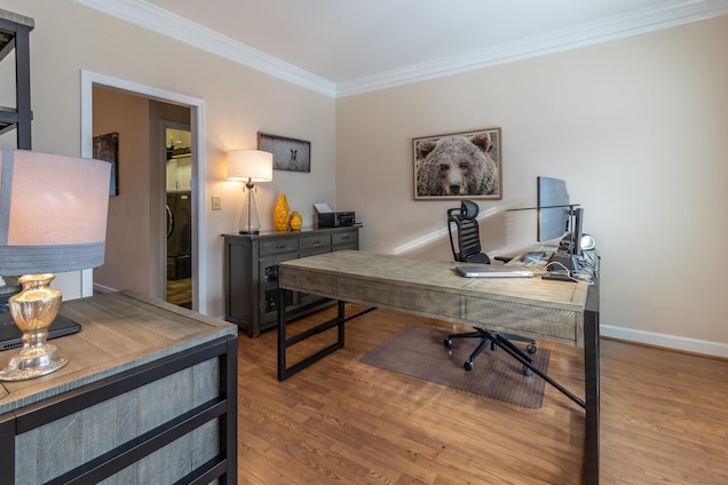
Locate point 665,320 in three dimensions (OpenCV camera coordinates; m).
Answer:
(2.35, 0.61, 2.84)

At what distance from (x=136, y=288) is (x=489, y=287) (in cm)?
391

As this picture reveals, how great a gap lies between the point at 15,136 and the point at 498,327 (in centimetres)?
283

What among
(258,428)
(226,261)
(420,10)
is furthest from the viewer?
(226,261)

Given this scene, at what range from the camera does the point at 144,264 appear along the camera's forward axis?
390 cm

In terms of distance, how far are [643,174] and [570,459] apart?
7.56 ft

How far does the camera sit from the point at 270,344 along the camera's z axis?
2929mm

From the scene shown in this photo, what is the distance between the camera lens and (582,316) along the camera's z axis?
135cm

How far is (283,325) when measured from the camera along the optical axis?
2.31 meters

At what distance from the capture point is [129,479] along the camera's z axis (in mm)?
901

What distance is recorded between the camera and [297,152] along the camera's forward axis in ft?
12.9

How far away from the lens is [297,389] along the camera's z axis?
7.22ft

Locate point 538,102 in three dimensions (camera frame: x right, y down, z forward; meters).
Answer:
(1.54, -1.24, 3.22)

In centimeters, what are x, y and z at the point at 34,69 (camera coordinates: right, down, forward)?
(-196, -103, 217)

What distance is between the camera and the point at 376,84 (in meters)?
4.05

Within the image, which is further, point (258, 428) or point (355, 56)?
point (355, 56)

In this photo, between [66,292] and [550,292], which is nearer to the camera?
[550,292]

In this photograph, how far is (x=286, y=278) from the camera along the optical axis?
2.27 m

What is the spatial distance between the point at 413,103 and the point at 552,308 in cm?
301

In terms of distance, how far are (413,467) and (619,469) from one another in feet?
2.88

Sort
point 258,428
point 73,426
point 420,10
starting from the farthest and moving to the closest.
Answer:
point 420,10 → point 258,428 → point 73,426

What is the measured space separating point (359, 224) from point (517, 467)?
298 centimetres
